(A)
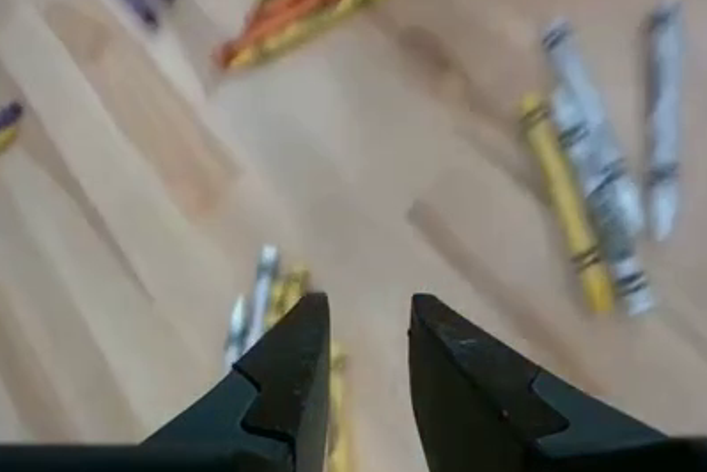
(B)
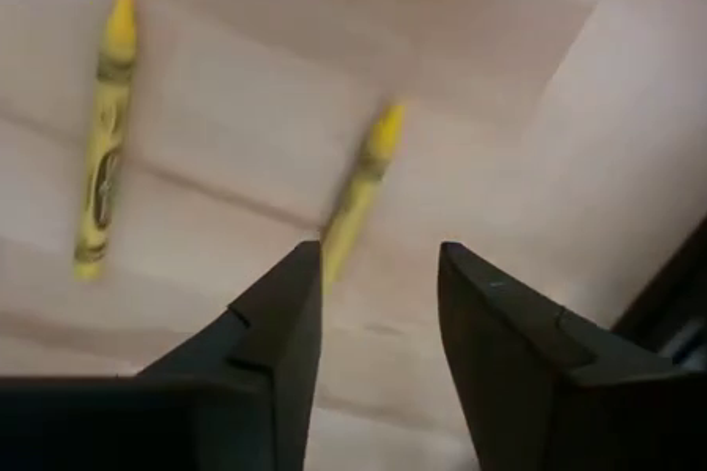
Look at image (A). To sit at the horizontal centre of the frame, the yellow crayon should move left.
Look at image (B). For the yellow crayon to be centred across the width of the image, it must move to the right.
